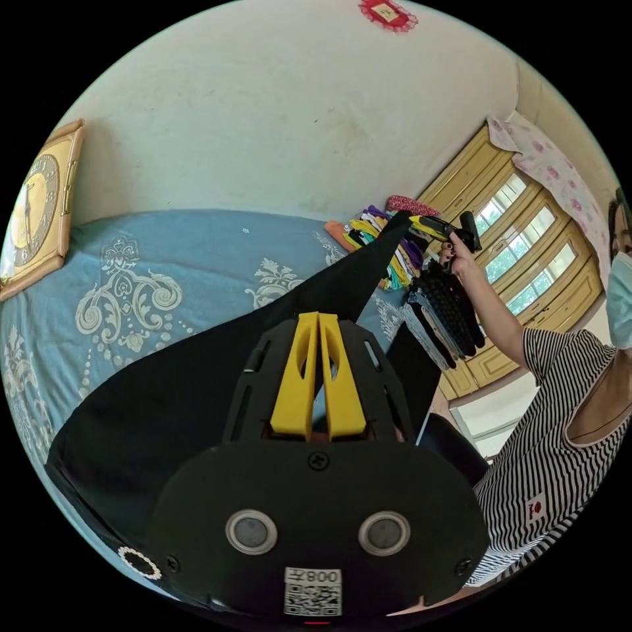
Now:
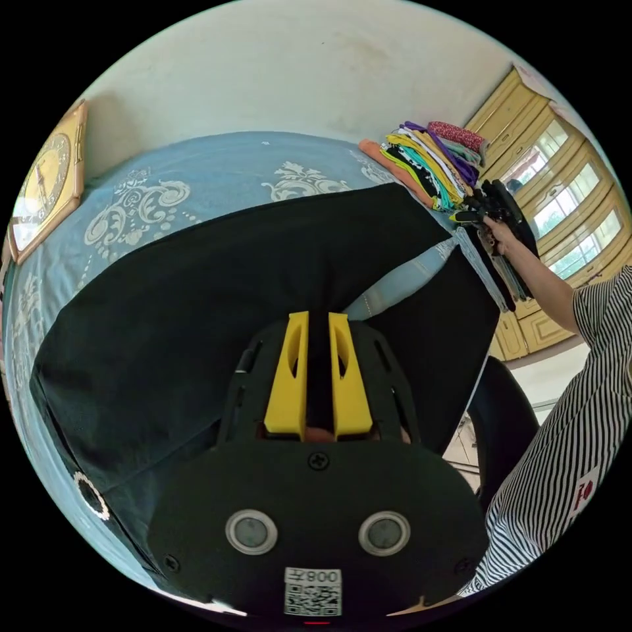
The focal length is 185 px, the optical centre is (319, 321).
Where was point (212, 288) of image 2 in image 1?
[224, 407]
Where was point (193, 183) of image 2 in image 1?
[184, 283]
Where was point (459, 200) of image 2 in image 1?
[408, 282]
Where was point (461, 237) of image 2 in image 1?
[407, 313]
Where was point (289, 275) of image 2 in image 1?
hidden
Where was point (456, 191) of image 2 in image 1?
[405, 275]
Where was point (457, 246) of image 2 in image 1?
[404, 322]
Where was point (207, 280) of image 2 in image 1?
[219, 401]
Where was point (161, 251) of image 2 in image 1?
[172, 370]
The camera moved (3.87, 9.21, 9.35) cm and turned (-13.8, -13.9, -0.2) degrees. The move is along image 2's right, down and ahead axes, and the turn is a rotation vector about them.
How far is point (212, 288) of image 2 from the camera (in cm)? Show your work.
In image 1: (224, 407)
Lens distortion: too large to triangulate
Estimated depth ≈ 17.0 cm
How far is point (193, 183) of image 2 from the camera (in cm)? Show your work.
In image 1: (184, 283)
Lens distortion: too large to triangulate
Estimated depth ≈ 22.3 cm
